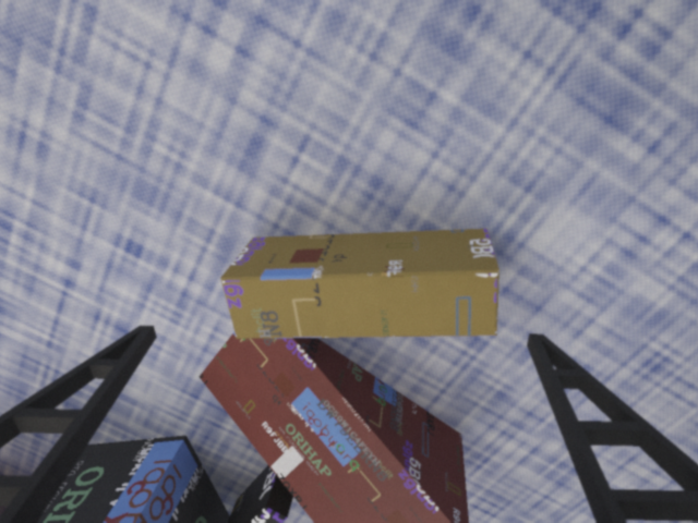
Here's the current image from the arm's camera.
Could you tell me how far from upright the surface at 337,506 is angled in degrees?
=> 65
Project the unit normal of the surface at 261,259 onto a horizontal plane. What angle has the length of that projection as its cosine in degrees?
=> 0
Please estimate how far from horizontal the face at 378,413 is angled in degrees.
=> 90
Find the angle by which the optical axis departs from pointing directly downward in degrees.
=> 28
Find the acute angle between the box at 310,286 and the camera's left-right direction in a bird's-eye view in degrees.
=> 6
